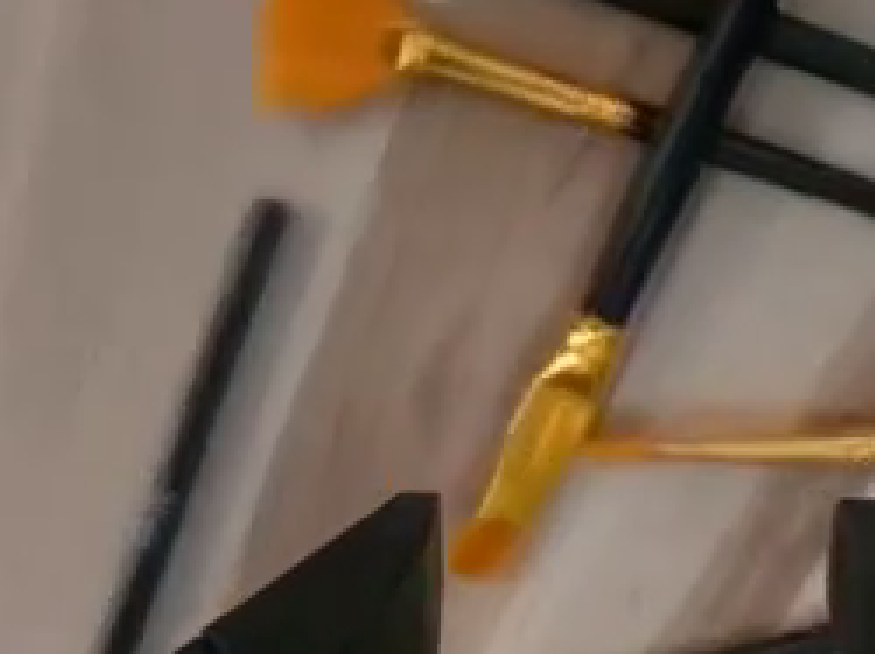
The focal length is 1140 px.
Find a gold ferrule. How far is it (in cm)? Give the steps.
Position in the image: (428, 54)
Opposite edges: (398, 46), (640, 115)
Size in the image = √((640 − 398)² + (115 − 46)²) = 252 px
Real size ≈ 3.2 cm
Distance = focal length × real size ÷ size in the image = 1140 × 3.2 ÷ 252 = 14.5 cm
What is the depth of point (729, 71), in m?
0.141
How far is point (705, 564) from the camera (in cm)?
18.5
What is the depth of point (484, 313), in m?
0.164
